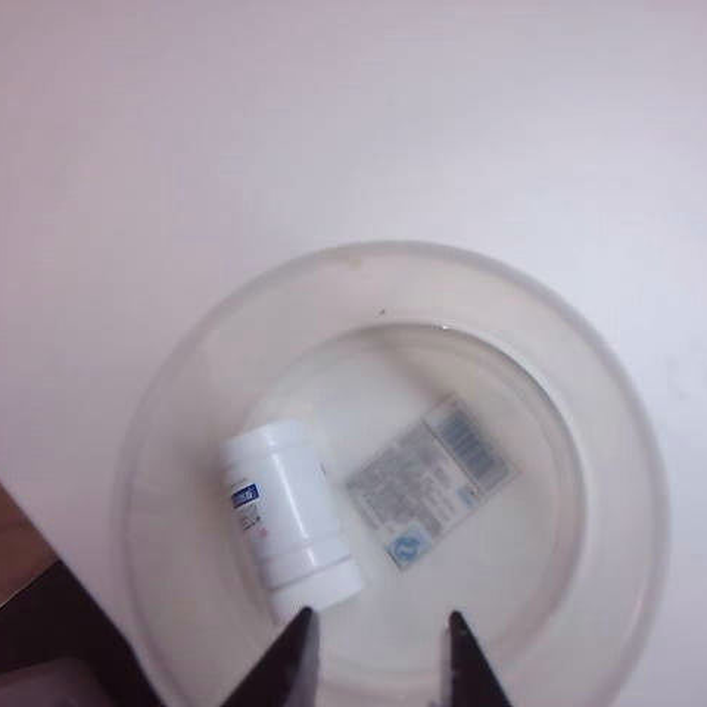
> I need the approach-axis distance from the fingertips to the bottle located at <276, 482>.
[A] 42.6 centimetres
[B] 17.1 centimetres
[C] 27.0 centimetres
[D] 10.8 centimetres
D
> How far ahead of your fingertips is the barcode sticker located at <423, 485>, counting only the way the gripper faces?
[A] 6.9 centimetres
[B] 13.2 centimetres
B
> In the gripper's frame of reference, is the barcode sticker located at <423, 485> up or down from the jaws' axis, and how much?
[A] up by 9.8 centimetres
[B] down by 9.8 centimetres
B
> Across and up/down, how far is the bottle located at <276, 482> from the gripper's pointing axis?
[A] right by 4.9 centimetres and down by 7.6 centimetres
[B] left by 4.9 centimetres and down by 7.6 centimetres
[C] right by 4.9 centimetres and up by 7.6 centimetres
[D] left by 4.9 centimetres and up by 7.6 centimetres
B
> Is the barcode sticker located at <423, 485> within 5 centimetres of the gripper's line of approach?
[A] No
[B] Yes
A
